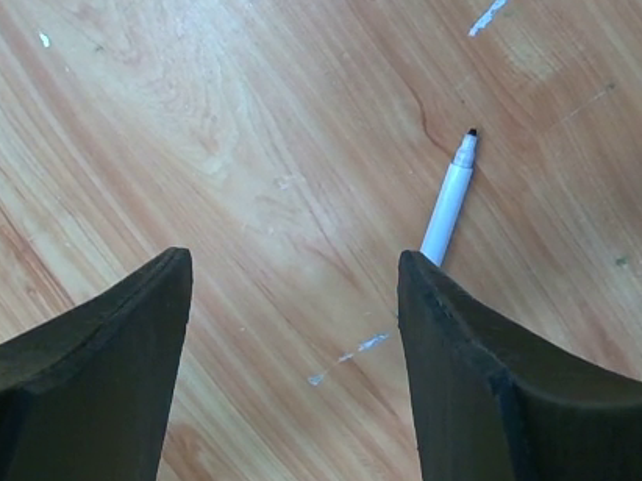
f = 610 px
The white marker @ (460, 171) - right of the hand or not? Yep.
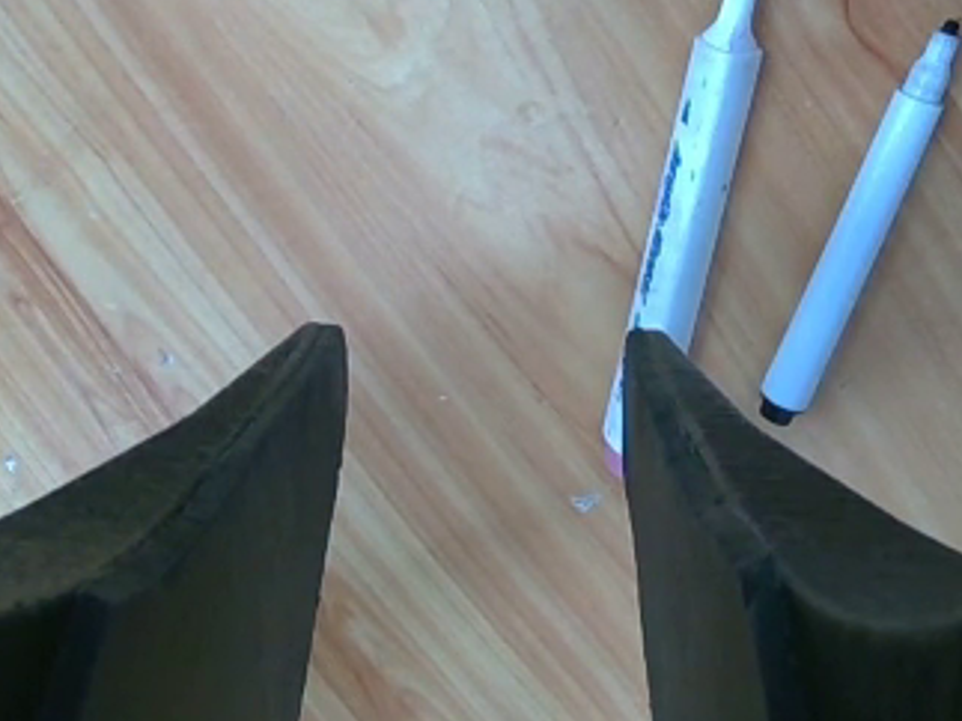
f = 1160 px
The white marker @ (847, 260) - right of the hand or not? Yep.
